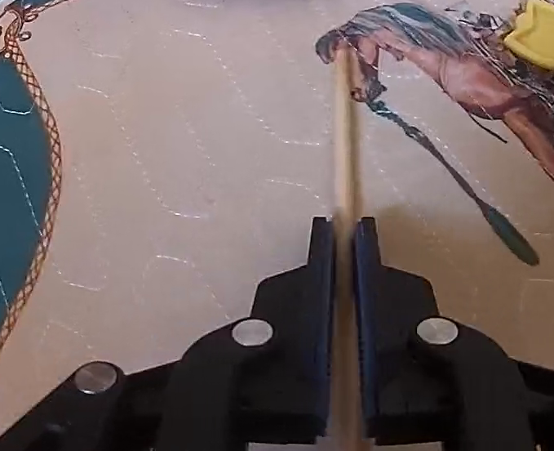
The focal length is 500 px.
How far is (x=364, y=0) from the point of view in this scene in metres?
0.156

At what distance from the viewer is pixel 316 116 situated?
0.144 meters

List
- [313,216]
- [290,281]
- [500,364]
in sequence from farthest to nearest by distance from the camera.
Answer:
[313,216] > [290,281] > [500,364]

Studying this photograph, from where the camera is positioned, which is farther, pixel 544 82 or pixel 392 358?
pixel 544 82

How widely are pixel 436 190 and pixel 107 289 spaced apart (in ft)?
0.310

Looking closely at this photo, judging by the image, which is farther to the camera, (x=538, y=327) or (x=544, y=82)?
(x=544, y=82)

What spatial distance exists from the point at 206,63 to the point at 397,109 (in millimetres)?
63

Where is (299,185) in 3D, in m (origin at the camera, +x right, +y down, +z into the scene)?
(0.006, -0.011, 0.138)

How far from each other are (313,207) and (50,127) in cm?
9.0

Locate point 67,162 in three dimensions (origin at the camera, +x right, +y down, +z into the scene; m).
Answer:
(-0.066, -0.017, 0.148)

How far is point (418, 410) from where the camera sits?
2.79 inches

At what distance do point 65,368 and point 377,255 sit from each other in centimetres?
8.9

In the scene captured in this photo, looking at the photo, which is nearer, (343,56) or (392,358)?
(392,358)

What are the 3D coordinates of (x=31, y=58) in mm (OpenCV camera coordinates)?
(-92, -56, 161)

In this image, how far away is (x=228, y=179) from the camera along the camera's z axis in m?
0.141

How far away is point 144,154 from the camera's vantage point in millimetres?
146

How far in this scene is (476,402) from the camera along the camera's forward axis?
66 millimetres

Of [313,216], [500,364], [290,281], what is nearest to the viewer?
[500,364]

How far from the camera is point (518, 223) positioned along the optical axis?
0.125 m

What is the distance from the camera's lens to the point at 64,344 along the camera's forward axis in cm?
13.0

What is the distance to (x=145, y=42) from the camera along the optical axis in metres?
0.160

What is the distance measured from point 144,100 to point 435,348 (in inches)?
4.59
